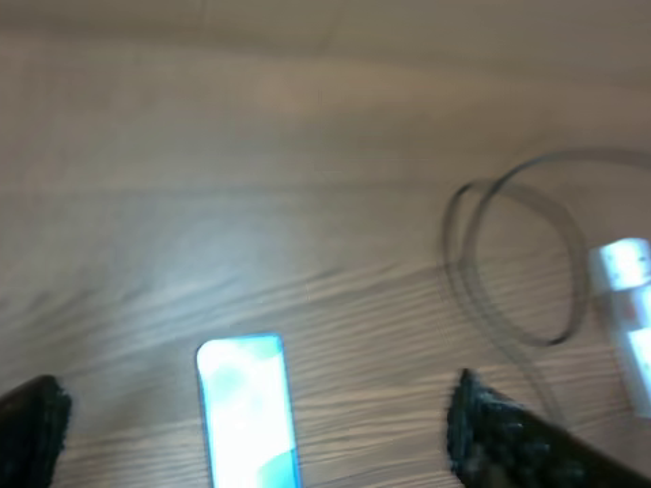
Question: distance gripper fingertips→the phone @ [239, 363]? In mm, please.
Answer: 309 mm

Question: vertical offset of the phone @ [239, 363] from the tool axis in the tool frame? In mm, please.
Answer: down: 197 mm

